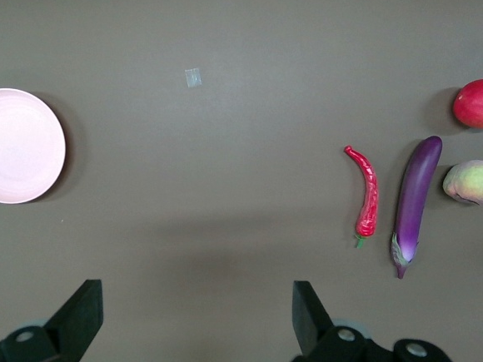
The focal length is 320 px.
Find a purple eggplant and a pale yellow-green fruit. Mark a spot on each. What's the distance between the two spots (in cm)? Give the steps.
Purple eggplant: pixel (420, 168), depth ≈ 52.2 cm
Pale yellow-green fruit: pixel (463, 181), depth ≈ 50.1 cm
Gap in the image plane ≈ 5.7 cm
Depth gap = 52.2 - 50.1 = 2.1 cm
Straight-line distance = √(gap in the image plane² + depth gap²) = √(5.7² + 2.1²) = 6.1 cm
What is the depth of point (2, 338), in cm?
60.8
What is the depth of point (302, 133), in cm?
56.0
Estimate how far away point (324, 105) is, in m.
0.555
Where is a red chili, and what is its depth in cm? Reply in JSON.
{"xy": [365, 228], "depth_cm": 54.4}
